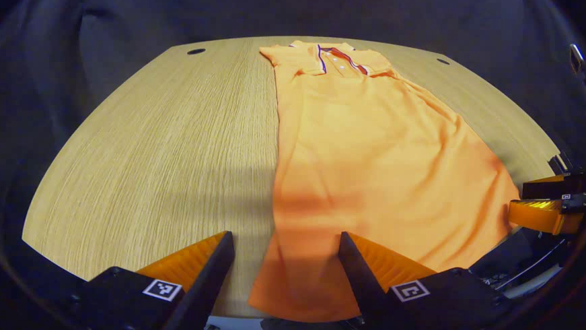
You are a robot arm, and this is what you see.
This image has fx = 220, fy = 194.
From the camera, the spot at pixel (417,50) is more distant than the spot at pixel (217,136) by 15 in.
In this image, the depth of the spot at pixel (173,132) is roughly 10 in.
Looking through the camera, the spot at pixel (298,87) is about 13 in away.
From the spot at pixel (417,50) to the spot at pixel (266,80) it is 27 in.
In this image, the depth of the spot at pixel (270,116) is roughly 11 in.
